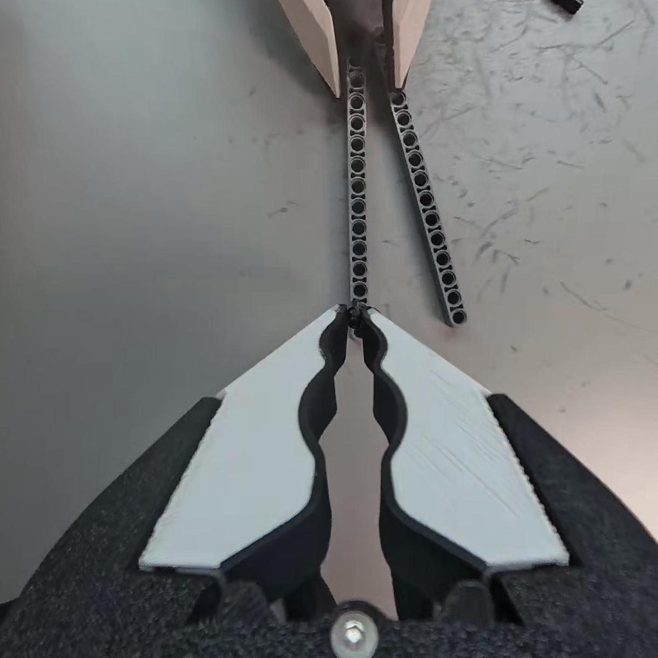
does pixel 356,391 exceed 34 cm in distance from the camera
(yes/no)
no
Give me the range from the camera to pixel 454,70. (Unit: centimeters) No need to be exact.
18 cm
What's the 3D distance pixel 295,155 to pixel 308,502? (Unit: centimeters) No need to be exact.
15 cm
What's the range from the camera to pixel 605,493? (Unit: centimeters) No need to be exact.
7 cm
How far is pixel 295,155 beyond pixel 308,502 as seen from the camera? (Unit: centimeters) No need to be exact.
11 cm
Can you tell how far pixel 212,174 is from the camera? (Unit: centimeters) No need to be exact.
18 cm
